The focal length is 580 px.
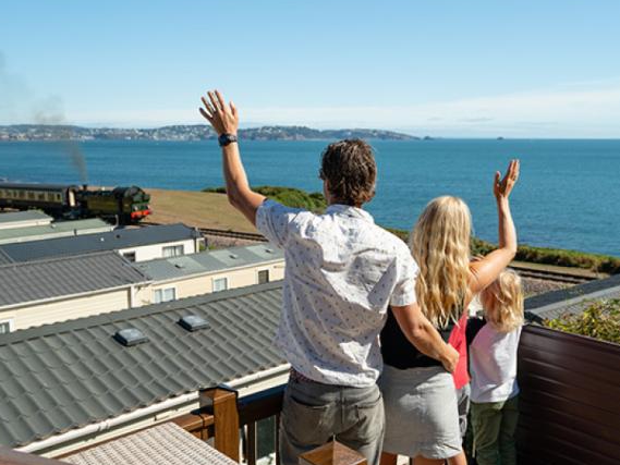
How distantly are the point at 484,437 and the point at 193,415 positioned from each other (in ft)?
6.34

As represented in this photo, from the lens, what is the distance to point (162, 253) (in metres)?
22.9

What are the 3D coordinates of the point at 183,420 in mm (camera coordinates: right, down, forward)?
(-601, 899, 2800)

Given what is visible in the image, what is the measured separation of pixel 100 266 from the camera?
52.3ft

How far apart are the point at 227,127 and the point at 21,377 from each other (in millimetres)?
7294

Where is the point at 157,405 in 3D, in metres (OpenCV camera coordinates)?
(-2.11, 2.40, 8.14)

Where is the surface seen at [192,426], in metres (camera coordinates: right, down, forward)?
(-0.55, 0.91, 2.77)

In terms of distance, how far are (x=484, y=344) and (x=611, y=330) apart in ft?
3.05

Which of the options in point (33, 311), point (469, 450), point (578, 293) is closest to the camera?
point (469, 450)

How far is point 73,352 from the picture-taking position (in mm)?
8892

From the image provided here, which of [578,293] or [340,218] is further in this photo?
[578,293]

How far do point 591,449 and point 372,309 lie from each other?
2.21 metres

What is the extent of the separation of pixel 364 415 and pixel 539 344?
1.84 meters

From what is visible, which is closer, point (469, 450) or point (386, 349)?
point (386, 349)

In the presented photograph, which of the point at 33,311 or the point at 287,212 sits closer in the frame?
the point at 287,212

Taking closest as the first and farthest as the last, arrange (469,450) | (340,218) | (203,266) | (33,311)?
1. (340,218)
2. (469,450)
3. (33,311)
4. (203,266)

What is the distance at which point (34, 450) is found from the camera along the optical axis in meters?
7.25

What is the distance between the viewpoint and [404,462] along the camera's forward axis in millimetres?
9511

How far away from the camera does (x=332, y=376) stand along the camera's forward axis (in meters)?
2.29

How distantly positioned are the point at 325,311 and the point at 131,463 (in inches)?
45.3

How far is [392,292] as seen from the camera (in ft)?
7.37

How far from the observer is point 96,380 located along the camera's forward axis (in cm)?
834

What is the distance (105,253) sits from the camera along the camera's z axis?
16.7 m
